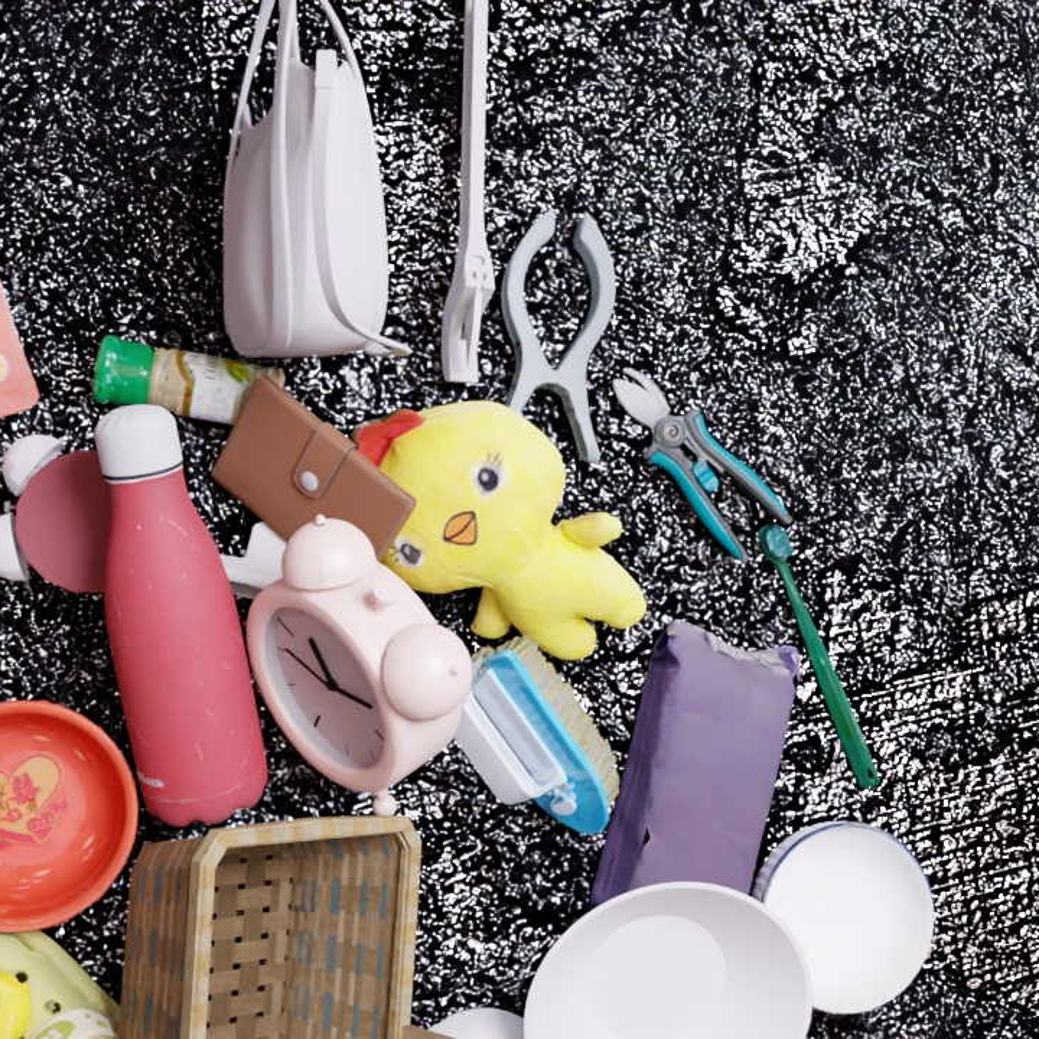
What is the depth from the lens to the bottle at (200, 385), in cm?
80.3
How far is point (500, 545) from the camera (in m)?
0.764
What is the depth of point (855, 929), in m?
0.826
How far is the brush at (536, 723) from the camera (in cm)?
81.2
